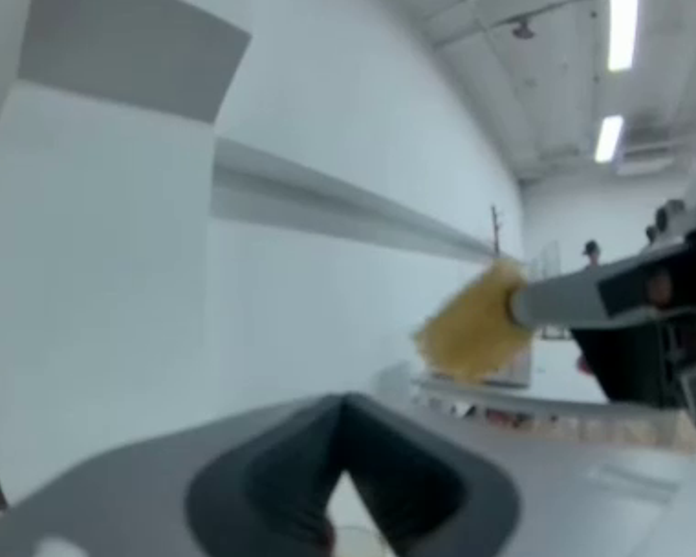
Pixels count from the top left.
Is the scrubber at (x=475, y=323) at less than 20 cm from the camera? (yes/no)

yes

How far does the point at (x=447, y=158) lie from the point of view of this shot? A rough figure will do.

158 cm

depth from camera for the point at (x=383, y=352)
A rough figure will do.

121 cm

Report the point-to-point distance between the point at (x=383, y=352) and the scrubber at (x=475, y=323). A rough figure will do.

110 cm

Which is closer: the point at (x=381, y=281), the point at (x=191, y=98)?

the point at (x=191, y=98)

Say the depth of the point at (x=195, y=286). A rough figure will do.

47 cm

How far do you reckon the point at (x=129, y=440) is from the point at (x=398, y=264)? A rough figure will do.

119 cm

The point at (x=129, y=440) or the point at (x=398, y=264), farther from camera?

the point at (x=398, y=264)

